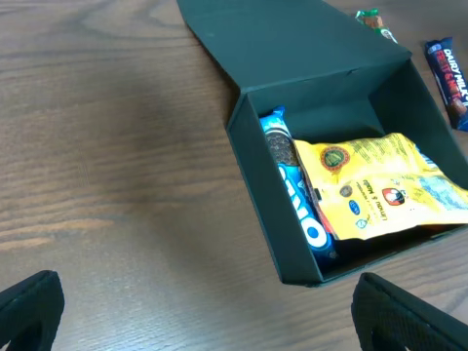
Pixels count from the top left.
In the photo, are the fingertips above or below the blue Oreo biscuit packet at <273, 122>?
The fingertips appear below the blue Oreo biscuit packet at <273, 122> in the photo.

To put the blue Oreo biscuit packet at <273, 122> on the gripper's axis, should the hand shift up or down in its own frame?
Move down.

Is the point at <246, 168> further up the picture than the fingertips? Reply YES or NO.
YES.

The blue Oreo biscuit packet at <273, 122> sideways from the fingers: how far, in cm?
7 cm right, approximately.

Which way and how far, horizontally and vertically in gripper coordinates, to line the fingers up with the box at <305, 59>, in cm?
Go 11 cm right and 4 cm up.

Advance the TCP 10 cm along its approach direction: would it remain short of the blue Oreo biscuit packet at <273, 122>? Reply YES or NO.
YES

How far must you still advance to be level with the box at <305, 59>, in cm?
28 cm.

